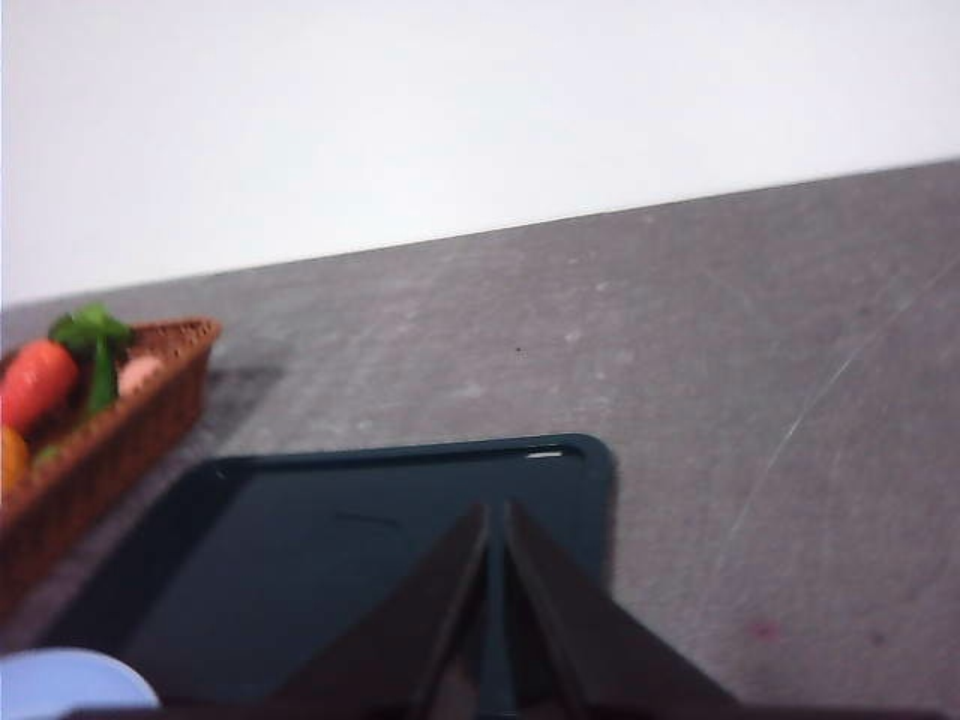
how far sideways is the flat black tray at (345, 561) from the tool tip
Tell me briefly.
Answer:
Estimate: 7.1 cm left.
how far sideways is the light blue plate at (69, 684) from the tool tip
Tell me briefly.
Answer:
Estimate: 17.7 cm left.
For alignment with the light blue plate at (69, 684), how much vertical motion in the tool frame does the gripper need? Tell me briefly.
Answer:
That's 15.7 cm down, gripper frame.
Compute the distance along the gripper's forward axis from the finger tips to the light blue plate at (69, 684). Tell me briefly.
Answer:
Roughly 10.9 cm ahead of the tips.
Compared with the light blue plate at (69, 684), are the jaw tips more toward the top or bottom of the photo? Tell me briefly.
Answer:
The jaw tips are closer to the top edge than the light blue plate at (69, 684).
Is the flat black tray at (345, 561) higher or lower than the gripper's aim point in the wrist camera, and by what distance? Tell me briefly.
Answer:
Moving 13.8 cm down aligns it.
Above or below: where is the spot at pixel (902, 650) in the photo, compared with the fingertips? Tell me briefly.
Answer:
In the photo, the spot at pixel (902, 650) is below the fingertips.
